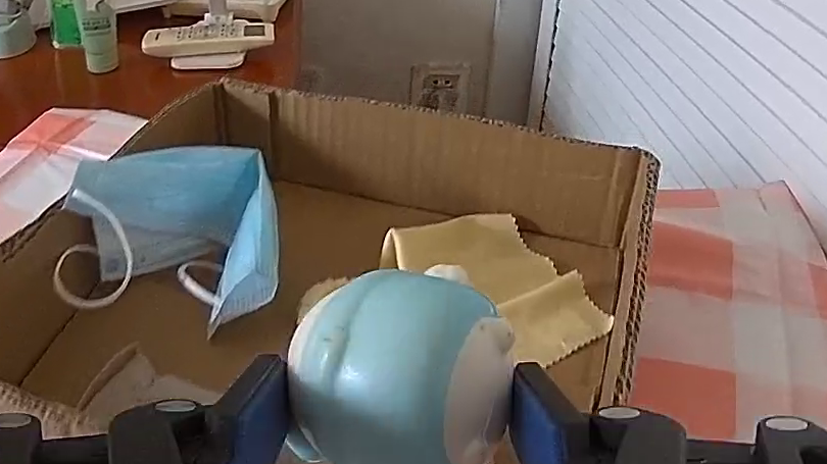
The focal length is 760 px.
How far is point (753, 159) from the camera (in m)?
0.53
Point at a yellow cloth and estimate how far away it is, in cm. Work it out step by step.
Location: (541, 303)
Edges: (424, 226), (593, 341)
Apparent size = √((593 − 424)² + (341 − 226)²) = 204 px
True size ≈ 10.3 cm
Distance from the camera = focal length × true size / apparent size = 760 × 10.3 / 204 = 38.4 cm
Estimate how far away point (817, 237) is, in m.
0.44
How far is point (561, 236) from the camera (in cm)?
41.3
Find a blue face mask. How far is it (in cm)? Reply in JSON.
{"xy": [161, 206], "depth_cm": 34.3}
